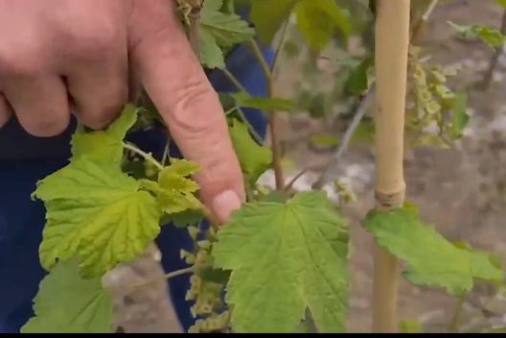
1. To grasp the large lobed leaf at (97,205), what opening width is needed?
5 cm.
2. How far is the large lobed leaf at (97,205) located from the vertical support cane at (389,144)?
13 cm.
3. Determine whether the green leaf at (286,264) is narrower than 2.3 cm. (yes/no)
No.
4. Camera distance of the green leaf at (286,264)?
65 cm.
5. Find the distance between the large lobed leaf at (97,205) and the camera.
66 cm.
